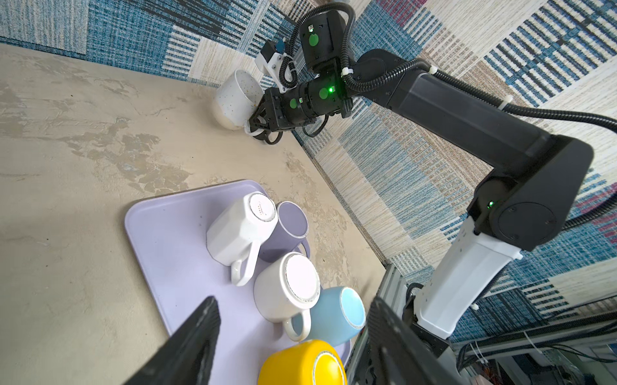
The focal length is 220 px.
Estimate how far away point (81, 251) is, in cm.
25.7
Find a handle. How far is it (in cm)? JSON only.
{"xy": [238, 281], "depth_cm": 32.4}
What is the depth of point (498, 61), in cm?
50.9
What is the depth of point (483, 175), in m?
0.556
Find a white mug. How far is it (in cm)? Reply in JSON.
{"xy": [243, 227], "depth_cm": 30.5}
